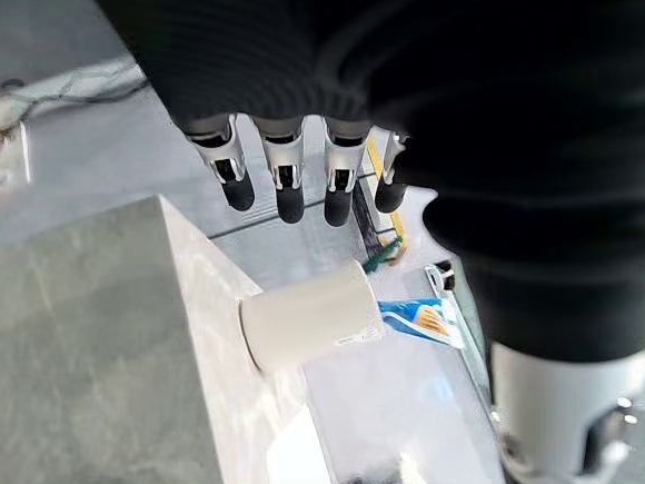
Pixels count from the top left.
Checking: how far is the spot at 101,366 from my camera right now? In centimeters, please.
Looks like 17.4 centimetres.

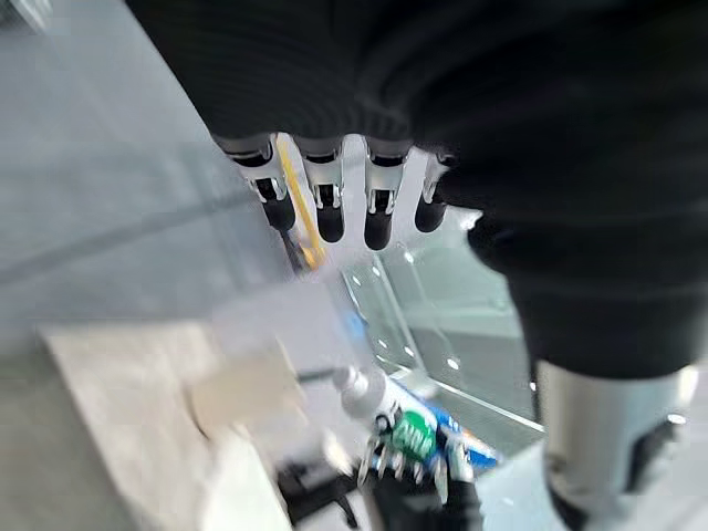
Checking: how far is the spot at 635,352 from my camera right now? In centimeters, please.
Looks like 7.2 centimetres.

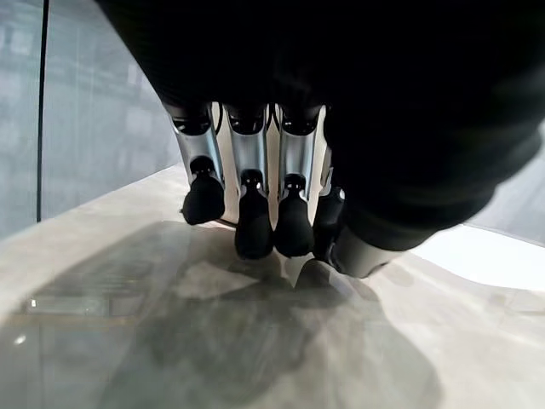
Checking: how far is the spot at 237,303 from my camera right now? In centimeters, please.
Looks like 11.0 centimetres.

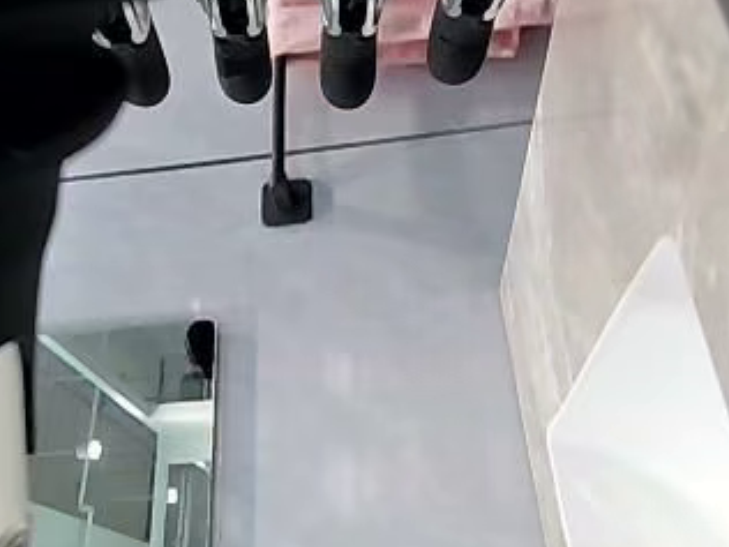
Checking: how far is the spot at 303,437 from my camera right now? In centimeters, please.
Looks like 67.0 centimetres.

